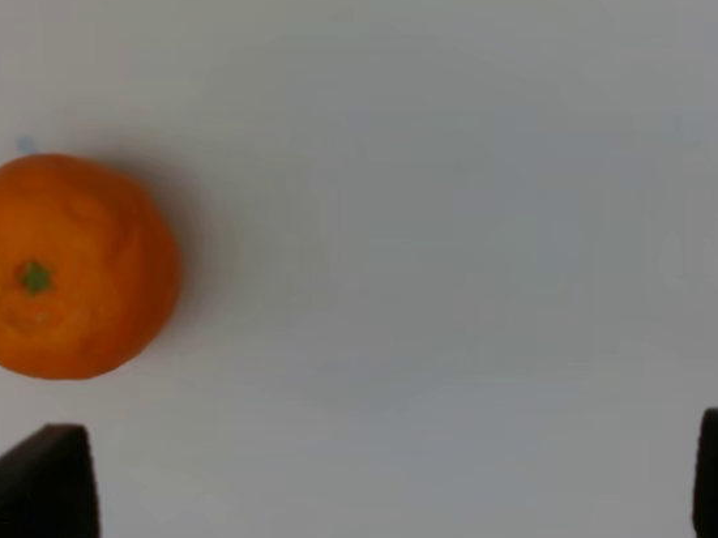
Please determine how far apart the point at (x=469, y=289) and the orange at (x=58, y=267) are.
[1] 14.7 cm [2] 66.6 cm [3] 31.3 cm

[1]

Quick one: depth of the point at (x=469, y=289)?
[1] 14.4 cm [2] 30.1 cm [3] 6.9 cm [4] 62.9 cm

[2]

As seen in the photo, which lies farther from the camera: the orange at (x=58, y=267) or the point at (x=695, y=418)?
[1] the orange at (x=58, y=267) [2] the point at (x=695, y=418)

[2]

How far away from the viewer does the point at (x=379, y=417) sit?
[1] 14.2 cm [2] 9.7 cm [3] 30.1 cm [4] 20.6 cm

[3]

Tell me how far into the scene the point at (x=51, y=530) sits, measured from the camera.
[1] 4.9 cm [2] 10.6 cm

[2]

What's the distance between the point at (x=323, y=443) and the point at (x=11, y=186)?
[1] 29.8 cm [2] 14.2 cm

[2]

Checking: how far is the point at (x=695, y=418) from the point at (x=379, y=417)?
[1] 12.2 cm [2] 3.4 cm [3] 23.1 cm [4] 6.4 cm

[1]

How far does the point at (x=323, y=443) lie from the point of view of this shot?
[1] 30.0 cm [2] 65.9 cm [3] 6.2 cm [4] 13.7 cm

[1]

